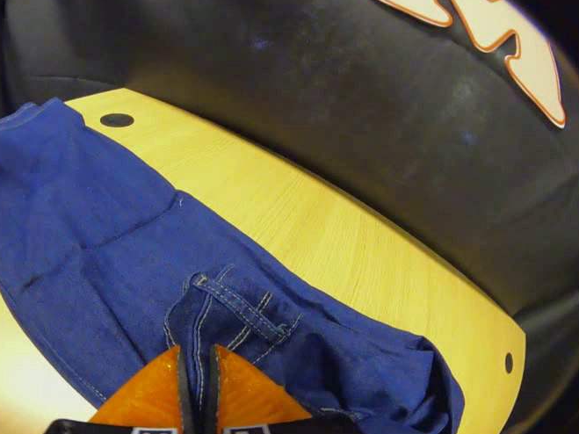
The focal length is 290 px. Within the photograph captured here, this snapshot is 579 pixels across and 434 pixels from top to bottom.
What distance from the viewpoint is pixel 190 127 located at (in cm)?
41.1

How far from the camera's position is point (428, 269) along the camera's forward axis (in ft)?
1.281

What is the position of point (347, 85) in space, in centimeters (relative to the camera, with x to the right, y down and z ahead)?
(7.8, -16.6, 28.5)

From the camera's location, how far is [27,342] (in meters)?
0.106

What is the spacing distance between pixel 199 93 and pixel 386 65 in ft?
0.923

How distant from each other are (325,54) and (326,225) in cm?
23.2

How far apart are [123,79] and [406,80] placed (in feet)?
1.491

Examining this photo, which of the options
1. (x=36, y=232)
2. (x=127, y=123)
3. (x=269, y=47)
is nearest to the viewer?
(x=36, y=232)

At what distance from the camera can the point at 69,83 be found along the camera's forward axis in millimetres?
372

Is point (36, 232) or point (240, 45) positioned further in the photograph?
point (240, 45)

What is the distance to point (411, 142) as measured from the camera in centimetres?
30.4

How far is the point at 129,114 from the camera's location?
38.1cm

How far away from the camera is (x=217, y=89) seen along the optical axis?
365 mm

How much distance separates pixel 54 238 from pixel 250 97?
1.044 feet

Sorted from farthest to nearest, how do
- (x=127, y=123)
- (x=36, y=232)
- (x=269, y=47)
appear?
(x=127, y=123), (x=269, y=47), (x=36, y=232)

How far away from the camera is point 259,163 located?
40.0 cm

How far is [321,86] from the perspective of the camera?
30.3 centimetres

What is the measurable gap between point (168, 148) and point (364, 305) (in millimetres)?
333

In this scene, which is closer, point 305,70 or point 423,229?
point 305,70

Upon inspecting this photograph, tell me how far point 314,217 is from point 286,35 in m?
0.253

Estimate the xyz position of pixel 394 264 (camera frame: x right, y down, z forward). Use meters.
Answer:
(0.148, 0.069, 0.360)

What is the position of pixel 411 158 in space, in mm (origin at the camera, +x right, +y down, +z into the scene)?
(159, -81, 323)

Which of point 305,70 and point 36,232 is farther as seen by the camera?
point 305,70
